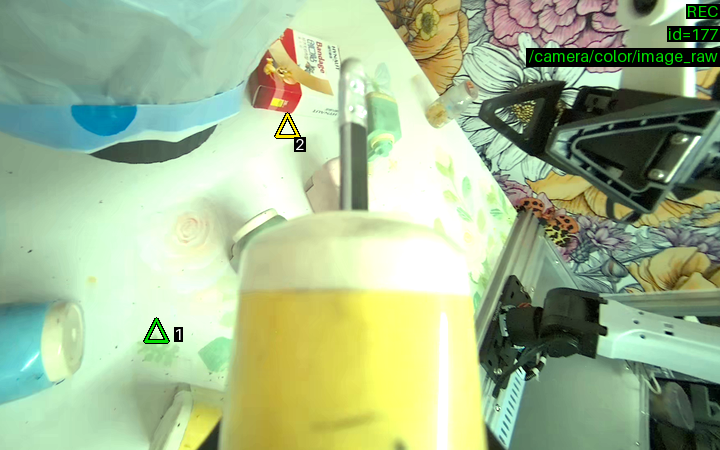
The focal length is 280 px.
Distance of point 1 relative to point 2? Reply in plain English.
About 11.1in, straight-line.
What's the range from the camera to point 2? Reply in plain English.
Maybe 15.7in.
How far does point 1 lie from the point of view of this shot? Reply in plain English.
Around 10.5in.
